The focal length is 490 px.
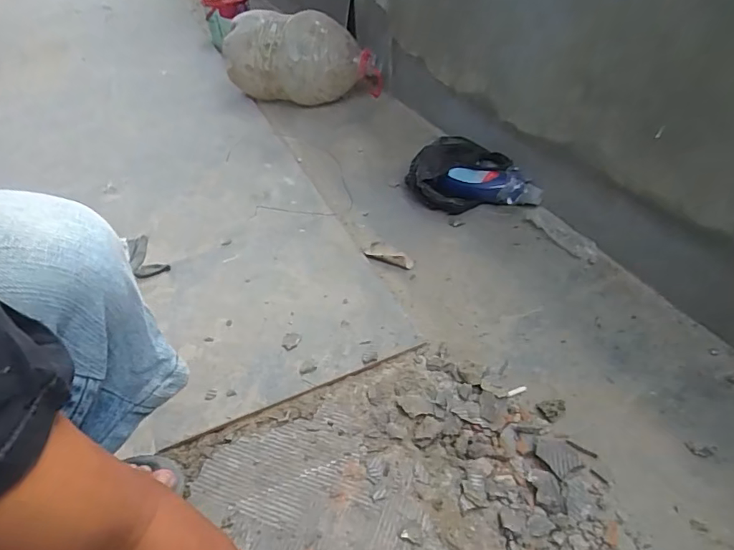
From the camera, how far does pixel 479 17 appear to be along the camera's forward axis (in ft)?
3.474

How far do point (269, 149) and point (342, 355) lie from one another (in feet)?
2.329

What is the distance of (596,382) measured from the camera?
27.10 inches

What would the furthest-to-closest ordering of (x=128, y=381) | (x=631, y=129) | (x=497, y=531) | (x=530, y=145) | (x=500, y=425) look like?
(x=530, y=145) > (x=631, y=129) > (x=500, y=425) > (x=497, y=531) > (x=128, y=381)

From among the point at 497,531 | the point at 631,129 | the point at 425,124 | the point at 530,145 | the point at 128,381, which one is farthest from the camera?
the point at 425,124

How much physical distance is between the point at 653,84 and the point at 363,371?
1.966 ft

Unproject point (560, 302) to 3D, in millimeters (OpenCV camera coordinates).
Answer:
(320, 46, 806)

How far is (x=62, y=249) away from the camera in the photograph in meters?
0.260

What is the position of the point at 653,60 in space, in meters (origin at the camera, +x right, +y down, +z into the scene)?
(0.413, -0.310, 0.703)

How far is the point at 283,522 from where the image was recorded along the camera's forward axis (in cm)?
55.7

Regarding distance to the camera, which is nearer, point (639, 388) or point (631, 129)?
point (639, 388)

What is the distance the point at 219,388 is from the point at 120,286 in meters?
0.428

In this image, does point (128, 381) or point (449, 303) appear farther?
point (449, 303)

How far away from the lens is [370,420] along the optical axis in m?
0.649

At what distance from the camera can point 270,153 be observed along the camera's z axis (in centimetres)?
121.8

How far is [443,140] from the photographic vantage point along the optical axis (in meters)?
1.078

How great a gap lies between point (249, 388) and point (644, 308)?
2.053 feet

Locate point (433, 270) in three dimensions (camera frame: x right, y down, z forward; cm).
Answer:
(12.1, -0.8, 88.9)

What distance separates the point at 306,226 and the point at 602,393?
1.942 ft

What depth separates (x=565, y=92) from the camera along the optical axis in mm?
893

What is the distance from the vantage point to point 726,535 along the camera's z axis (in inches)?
20.75

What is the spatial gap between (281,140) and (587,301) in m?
0.849

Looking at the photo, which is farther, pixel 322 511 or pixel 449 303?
pixel 449 303
